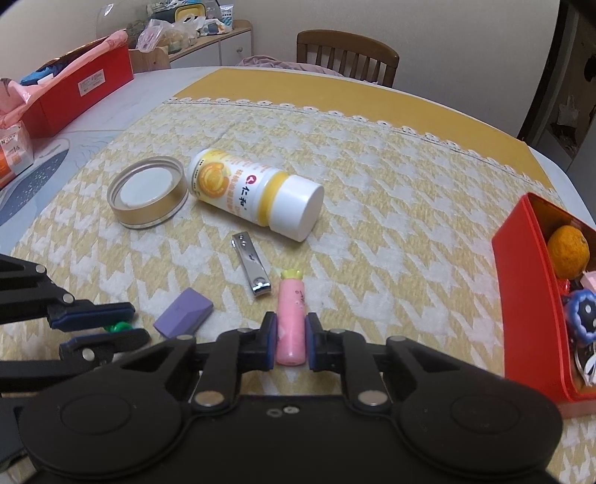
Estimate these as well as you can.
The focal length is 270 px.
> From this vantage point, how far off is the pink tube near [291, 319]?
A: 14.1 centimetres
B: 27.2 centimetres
A
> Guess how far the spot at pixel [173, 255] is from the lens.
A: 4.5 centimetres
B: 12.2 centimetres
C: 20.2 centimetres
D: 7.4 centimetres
C
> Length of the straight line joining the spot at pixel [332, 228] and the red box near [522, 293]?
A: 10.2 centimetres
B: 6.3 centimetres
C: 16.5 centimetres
C
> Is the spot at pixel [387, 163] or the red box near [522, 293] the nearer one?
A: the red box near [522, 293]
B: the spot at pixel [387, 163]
A
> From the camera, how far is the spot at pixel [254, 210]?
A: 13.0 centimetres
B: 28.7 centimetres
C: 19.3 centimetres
C
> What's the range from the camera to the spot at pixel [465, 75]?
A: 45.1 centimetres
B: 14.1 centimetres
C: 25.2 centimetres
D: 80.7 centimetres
D
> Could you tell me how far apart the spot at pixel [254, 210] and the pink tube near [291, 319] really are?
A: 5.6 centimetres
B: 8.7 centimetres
B
